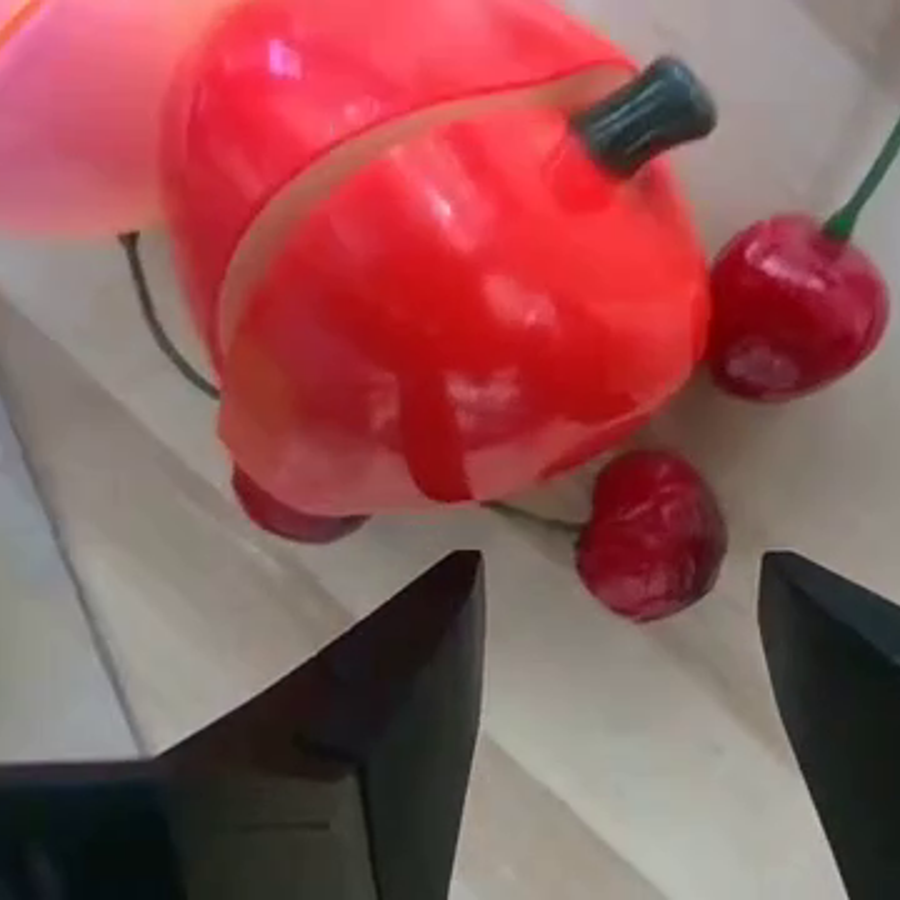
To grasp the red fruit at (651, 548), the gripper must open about 1.9 centimetres.
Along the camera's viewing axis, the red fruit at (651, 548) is 10.6 centimetres out.
